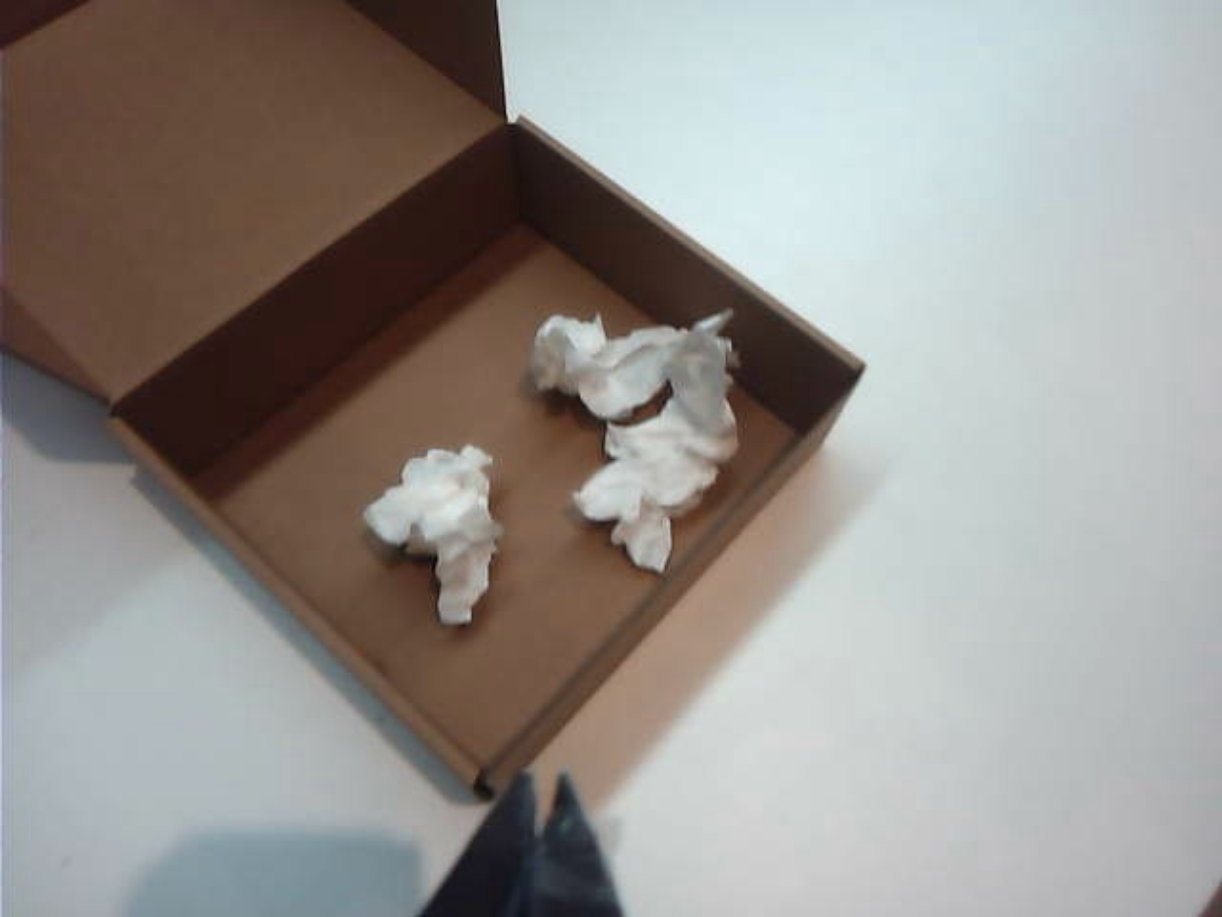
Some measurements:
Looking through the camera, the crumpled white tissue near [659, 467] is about 346 mm away.
